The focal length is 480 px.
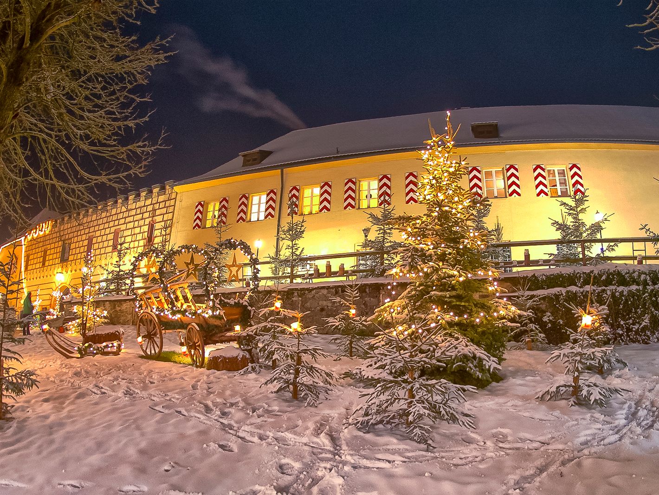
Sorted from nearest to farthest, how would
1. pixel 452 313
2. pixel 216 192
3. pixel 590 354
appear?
pixel 590 354
pixel 452 313
pixel 216 192

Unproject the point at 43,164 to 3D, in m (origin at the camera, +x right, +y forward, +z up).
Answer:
(-6.58, 11.21, 1.90)

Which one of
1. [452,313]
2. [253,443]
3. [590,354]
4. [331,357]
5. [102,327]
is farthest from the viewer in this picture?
[102,327]

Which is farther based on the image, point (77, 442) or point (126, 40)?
point (126, 40)

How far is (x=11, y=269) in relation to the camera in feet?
18.9

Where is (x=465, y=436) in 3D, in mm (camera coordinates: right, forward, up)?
(1322, 4674, -1824)

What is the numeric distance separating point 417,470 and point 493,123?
55.6ft

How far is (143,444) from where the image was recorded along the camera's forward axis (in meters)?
4.54

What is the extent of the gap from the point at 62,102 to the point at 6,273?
626cm

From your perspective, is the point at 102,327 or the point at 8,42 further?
the point at 102,327

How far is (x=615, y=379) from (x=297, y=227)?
12915mm

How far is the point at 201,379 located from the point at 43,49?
759 centimetres

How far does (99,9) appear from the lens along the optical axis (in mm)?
9405

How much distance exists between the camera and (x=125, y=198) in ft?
83.7

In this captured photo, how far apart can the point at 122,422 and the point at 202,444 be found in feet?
4.10

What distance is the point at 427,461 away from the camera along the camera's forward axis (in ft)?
13.4

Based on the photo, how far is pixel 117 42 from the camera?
410 inches

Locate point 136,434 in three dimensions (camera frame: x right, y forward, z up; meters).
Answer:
(-1.91, 4.82, -1.85)

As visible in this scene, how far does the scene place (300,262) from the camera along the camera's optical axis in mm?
15651

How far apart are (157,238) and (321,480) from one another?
821 inches

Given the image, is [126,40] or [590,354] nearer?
[590,354]

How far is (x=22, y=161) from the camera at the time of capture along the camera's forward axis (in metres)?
10.9

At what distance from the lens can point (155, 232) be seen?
910 inches
